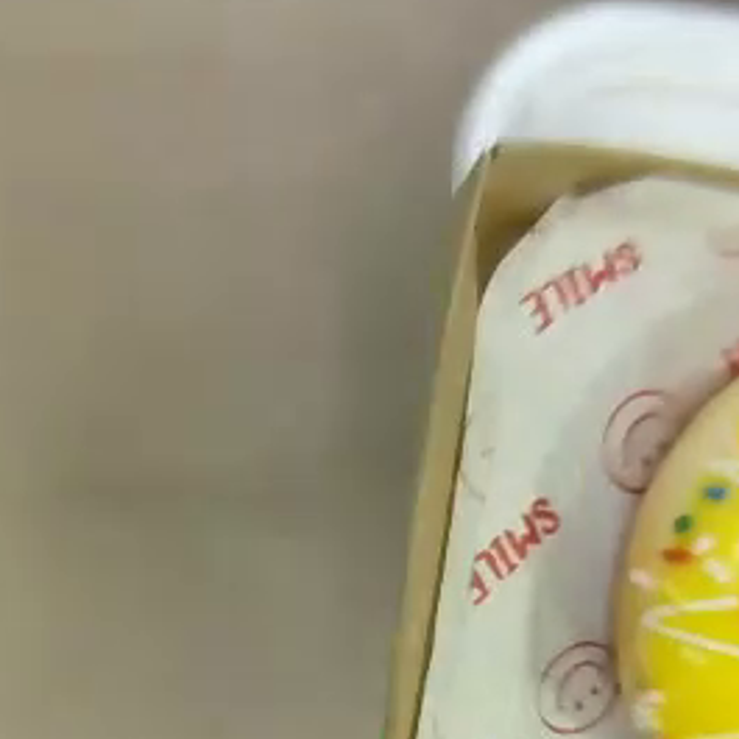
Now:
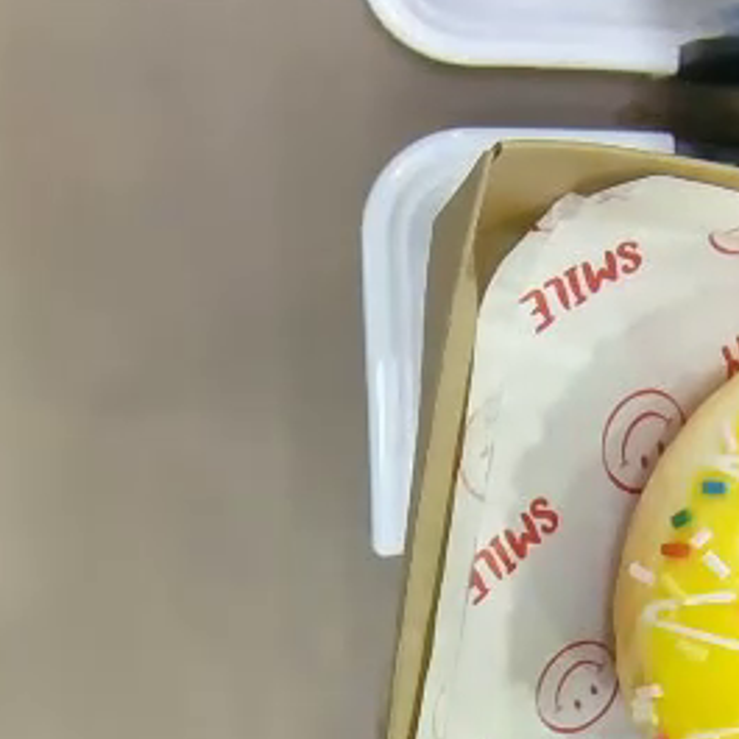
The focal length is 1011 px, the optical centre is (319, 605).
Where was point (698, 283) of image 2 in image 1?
moved
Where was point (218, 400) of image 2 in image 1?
[226, 421]
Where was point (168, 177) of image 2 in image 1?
[158, 81]
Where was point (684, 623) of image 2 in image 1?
moved
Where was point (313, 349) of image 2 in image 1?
[372, 352]
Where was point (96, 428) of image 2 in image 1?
[48, 454]
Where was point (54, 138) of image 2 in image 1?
out of view
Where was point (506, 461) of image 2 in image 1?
moved
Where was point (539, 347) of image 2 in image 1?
moved
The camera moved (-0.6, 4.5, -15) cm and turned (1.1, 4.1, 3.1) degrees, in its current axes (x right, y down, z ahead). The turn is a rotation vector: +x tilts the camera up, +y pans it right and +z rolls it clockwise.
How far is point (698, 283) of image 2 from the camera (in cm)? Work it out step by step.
Same point in image 1: it moved, so can't triangulate
Depth ≈ 15.4 cm
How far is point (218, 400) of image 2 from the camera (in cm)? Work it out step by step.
Same point in image 1: (226, 421)
Lens distortion: small
Without the rotation = (226, 421) rotated by (-1.1, -4.1, -3.1) degrees = (143, 447)
Shift in x = 143 - 218 = -75 px
Pixels from centre = 143 - 319 = -176 px
Depth = (focal length · move right - pixels from centre · move ahead) / shift = (1011 · (-0.6) - (-176) · (-15)) / (-75) = (-606.6 - 2640) / (-75) = -3246.6 / (-75) = 43.3 cm
